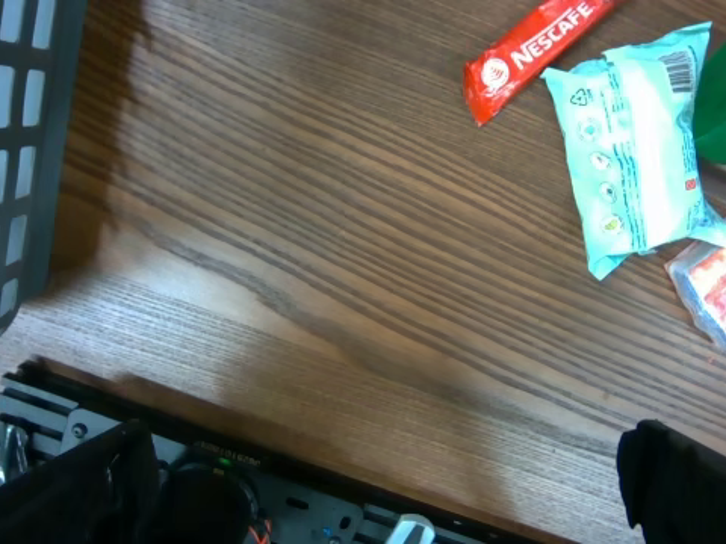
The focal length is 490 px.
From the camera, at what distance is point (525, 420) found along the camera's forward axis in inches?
13.00

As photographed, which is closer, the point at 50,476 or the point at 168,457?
the point at 50,476

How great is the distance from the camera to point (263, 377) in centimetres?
33.4

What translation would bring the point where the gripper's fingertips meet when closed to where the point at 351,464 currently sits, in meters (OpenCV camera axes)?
(-0.013, 0.103, 0.253)

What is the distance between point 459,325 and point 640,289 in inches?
4.62

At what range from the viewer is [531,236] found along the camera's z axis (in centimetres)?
29.5

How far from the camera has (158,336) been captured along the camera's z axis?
1.084 feet

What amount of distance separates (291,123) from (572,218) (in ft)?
0.58

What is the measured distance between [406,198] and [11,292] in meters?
0.22

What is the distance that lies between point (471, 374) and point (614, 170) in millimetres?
154

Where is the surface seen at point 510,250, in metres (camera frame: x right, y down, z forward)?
(0.092, -0.014, 0.299)

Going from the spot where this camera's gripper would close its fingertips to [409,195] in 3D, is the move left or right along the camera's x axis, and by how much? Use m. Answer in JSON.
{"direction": "right", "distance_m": 0.023}

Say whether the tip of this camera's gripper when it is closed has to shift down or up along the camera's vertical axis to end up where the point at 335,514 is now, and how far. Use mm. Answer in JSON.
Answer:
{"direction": "down", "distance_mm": 126}

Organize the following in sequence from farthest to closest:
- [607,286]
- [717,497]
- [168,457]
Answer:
1. [168,457]
2. [607,286]
3. [717,497]

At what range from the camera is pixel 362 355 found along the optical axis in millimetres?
325

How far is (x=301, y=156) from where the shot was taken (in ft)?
0.96

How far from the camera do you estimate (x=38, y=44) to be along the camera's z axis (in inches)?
9.13

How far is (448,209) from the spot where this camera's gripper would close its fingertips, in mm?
217

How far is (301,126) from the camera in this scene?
0.944 ft

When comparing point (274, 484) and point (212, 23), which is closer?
point (212, 23)

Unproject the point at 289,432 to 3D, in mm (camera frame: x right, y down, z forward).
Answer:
(-50, 112, 344)

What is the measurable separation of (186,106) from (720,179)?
318 mm

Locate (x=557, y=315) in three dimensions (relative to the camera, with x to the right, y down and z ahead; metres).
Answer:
(0.125, 0.028, 0.308)

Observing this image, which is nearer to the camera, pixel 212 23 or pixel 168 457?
pixel 212 23

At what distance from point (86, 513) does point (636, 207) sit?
265 mm

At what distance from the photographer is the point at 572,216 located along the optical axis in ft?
0.95

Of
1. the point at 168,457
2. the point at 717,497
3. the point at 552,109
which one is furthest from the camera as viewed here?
the point at 168,457
